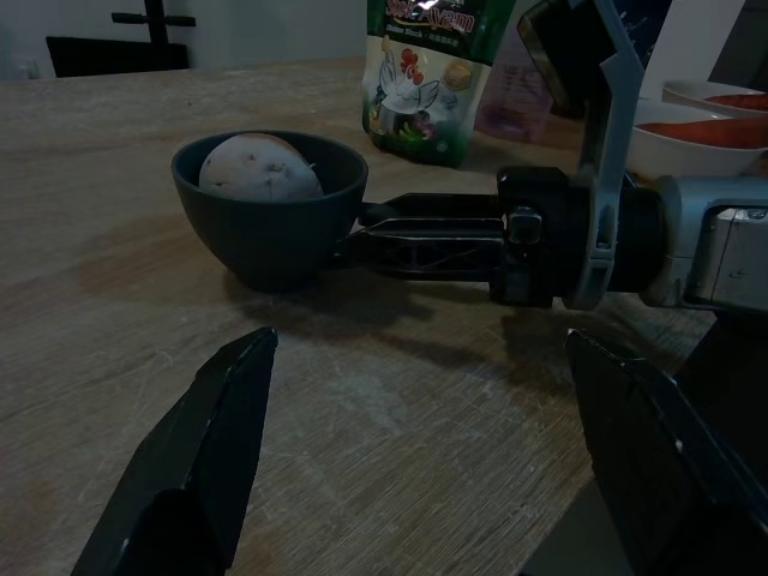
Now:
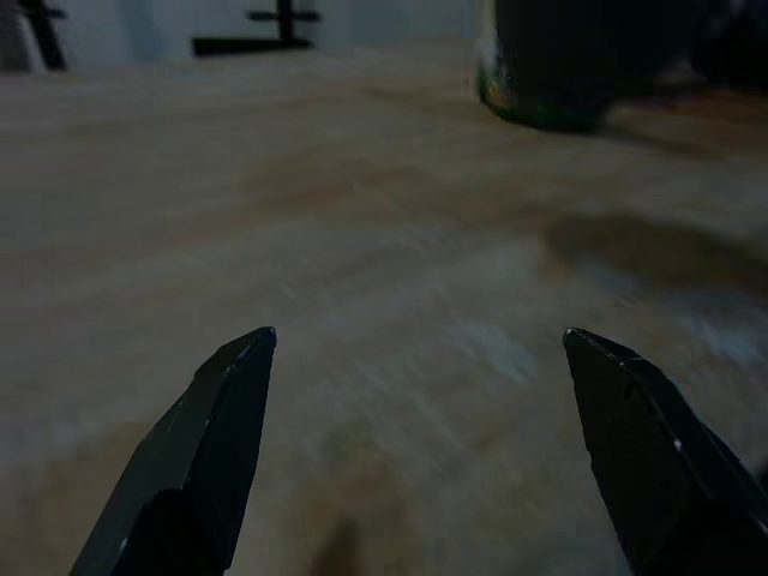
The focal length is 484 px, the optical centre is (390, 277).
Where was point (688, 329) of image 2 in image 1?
[537, 362]
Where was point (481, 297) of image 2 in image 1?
[360, 347]
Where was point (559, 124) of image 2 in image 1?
[431, 158]
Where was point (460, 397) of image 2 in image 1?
[341, 455]
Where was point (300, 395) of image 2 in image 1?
hidden
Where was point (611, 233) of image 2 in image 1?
hidden
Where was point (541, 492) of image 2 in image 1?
[414, 539]
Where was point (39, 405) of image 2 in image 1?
out of view
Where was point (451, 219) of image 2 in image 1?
hidden
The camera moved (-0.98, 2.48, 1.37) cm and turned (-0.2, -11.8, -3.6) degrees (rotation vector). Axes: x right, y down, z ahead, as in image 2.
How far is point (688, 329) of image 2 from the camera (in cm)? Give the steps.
In image 1: (537, 362)
Lens distortion: small
Corrected for the turn = (537, 362) rotated by (0.2, 11.8, 3.6) degrees = (648, 381)
Parallax in y = 381 − 329 = 52 px
Pixels from centre = 381 − 277 = 104 px
Depth = (focal length × move down − pixels from centre × move ahead) / parallax = (484 × 2.48 − 104 × 1.37) / 52 = (1200.32 − 142.48) / 52 = 1057.84 / 52 = 20.3 cm
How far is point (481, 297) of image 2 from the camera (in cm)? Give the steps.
In image 1: (360, 347)
Lens distortion: small
Corrected for the turn = (360, 347) rotated by (0.2, 11.8, 3.6) degrees = (456, 347)
Parallax in y = 347 − 297 = 50 px
Pixels from centre = 347 − 277 = 70 px
Depth = (focal length × move down − pixels from centre × move ahead) / parallax = (484 × 2.48 − 70 × 1.37) / 50 = (1200.32 − 95.9) / 50 = 1104.42 / 50 = 22.1 cm
